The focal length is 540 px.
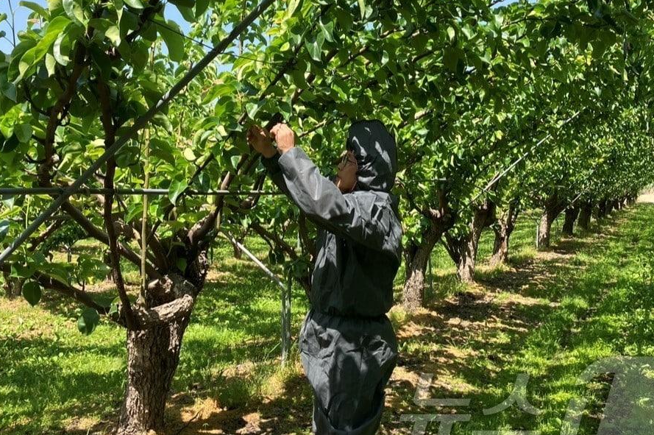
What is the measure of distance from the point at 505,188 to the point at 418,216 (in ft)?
13.0

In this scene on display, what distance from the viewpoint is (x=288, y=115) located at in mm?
2099

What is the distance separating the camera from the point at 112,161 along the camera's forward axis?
6.76 feet

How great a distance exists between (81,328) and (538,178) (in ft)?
40.6

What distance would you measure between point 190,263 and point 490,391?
3424 millimetres

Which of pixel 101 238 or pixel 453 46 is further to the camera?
pixel 101 238

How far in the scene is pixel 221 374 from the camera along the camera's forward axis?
246 inches

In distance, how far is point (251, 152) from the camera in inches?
107

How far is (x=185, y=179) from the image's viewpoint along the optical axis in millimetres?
2427

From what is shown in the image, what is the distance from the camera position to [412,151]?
5.51 metres

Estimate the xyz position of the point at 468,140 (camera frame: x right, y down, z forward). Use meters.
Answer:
(1.56, -0.84, 6.00)

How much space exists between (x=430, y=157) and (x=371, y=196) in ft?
13.4

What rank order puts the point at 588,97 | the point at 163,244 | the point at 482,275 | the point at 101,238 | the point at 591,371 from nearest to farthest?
the point at 101,238 < the point at 163,244 < the point at 588,97 < the point at 591,371 < the point at 482,275

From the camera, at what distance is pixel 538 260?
1602 cm

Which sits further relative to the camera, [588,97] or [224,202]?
[588,97]

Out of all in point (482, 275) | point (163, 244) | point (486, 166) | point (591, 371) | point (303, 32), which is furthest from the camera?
point (482, 275)

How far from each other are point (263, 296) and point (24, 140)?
1050 centimetres

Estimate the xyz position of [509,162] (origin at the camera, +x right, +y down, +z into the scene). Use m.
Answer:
(2.75, -0.83, 8.22)

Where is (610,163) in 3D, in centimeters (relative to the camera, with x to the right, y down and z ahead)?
(791, -149, 1518)

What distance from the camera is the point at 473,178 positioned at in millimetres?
6726

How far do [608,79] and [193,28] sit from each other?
3169 millimetres

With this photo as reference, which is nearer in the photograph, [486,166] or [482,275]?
[486,166]

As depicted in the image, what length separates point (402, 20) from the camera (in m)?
2.48
